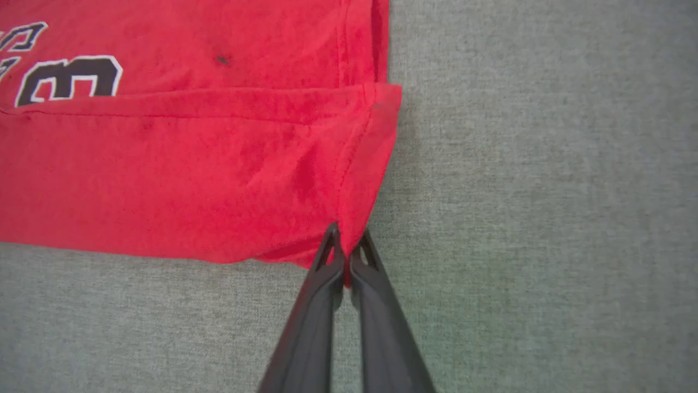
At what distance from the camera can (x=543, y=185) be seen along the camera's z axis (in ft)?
0.384

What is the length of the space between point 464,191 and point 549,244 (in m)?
0.042

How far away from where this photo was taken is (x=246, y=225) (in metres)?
0.121

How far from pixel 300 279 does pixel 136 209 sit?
87mm

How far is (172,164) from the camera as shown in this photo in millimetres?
130

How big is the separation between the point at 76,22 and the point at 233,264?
0.610 feet

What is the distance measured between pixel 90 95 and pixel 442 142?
0.190m

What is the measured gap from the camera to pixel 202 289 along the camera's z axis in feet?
0.419

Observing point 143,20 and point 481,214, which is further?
point 143,20

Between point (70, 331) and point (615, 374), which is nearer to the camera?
point (615, 374)

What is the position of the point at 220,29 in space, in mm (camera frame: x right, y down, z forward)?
(-67, -88, 141)

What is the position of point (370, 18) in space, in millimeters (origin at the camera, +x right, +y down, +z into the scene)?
(12, -87, 132)

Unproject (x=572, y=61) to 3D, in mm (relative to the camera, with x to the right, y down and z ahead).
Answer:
(110, -65, 126)

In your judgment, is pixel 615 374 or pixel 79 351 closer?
pixel 615 374

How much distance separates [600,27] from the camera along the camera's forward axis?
0.129 metres

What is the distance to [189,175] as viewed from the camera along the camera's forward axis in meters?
0.127

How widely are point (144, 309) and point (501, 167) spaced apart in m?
0.184

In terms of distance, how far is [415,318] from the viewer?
116 mm

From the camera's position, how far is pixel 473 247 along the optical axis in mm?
116

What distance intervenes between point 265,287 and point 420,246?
73 millimetres

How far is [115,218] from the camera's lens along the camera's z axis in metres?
0.131
